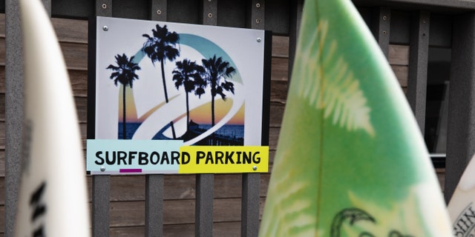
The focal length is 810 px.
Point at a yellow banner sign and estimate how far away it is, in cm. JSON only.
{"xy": [224, 159], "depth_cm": 274.6}
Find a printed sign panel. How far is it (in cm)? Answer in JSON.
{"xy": [176, 89], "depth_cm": 268.4}
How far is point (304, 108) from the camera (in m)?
1.77
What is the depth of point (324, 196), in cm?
174.0
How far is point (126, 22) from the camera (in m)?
2.62
